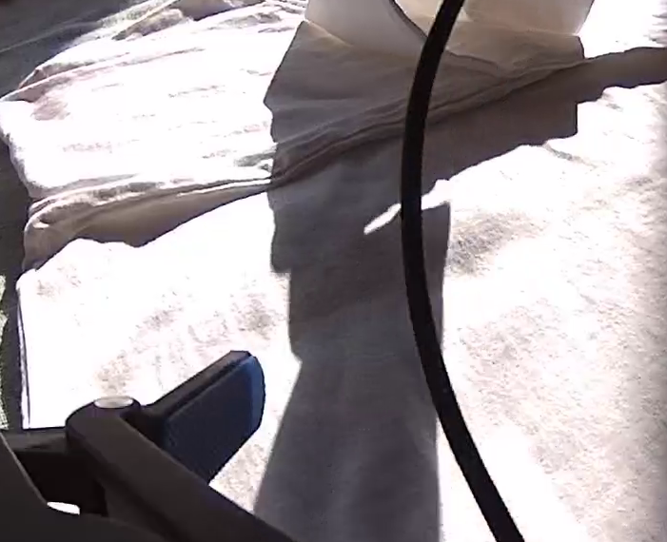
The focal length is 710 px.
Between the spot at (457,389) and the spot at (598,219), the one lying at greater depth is the spot at (598,219).
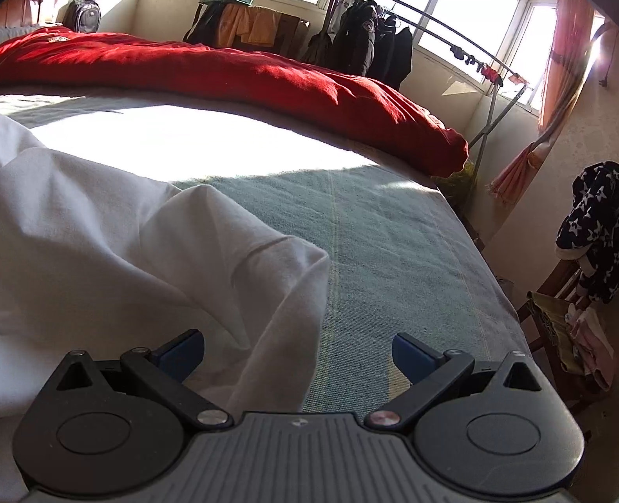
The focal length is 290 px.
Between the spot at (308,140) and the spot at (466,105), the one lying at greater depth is the spot at (466,105).
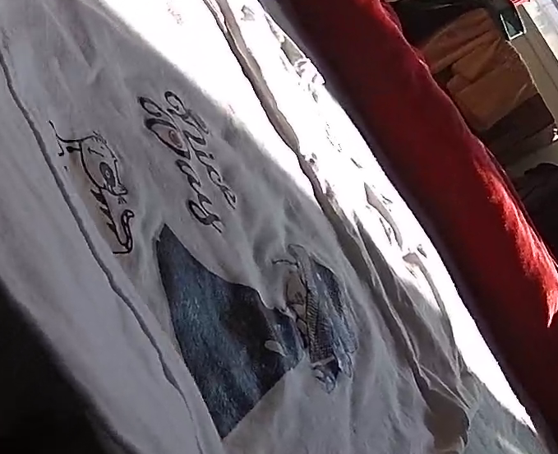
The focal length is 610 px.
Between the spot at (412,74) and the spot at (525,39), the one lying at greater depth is the spot at (525,39).
